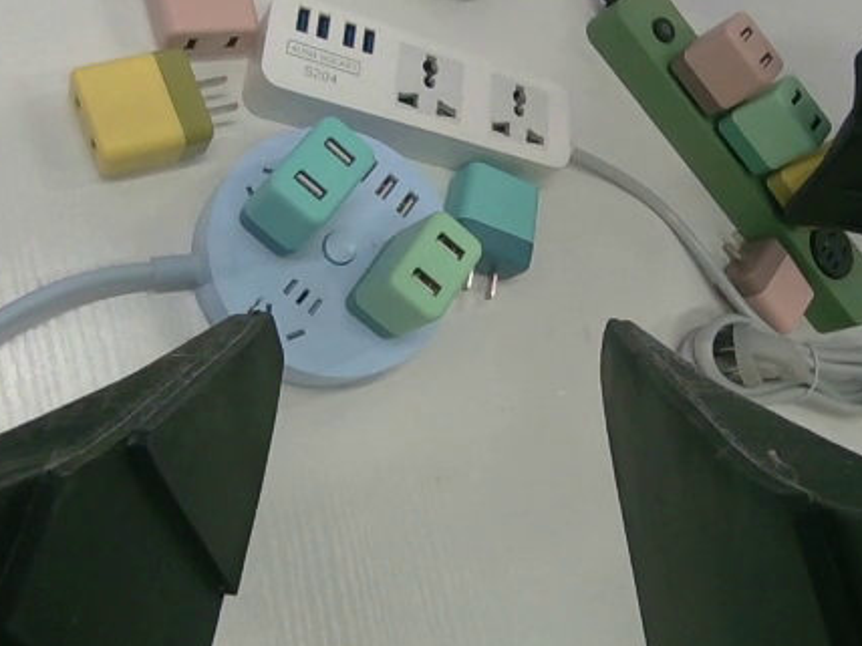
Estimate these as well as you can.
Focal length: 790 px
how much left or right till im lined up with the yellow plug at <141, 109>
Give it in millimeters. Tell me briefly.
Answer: Approximately 121 millimeters left.
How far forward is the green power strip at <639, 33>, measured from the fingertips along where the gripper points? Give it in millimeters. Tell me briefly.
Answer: 294 millimeters.
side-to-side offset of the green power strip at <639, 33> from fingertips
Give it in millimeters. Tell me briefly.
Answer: Something like 101 millimeters right.
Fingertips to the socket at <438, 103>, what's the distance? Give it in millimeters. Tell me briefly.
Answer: 231 millimeters away.
